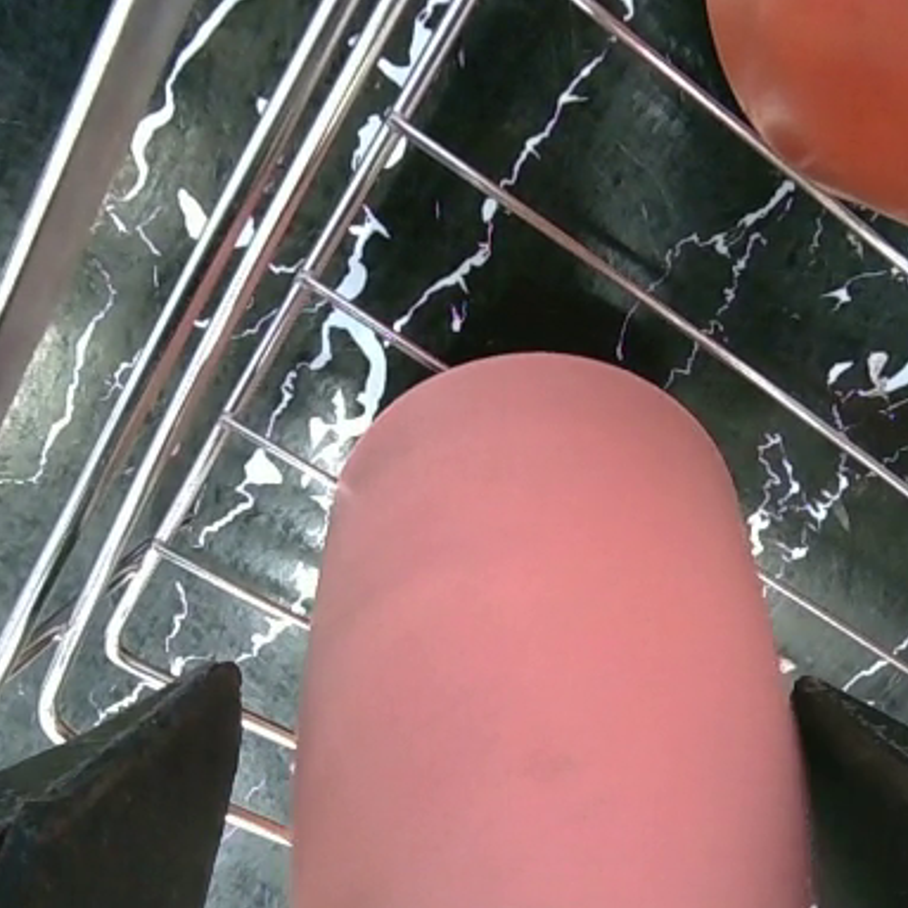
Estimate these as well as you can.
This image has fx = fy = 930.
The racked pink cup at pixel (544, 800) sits 54mm from the gripper's fingertips.
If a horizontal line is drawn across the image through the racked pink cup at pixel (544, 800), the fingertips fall above it.
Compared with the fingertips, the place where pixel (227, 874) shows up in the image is lower.
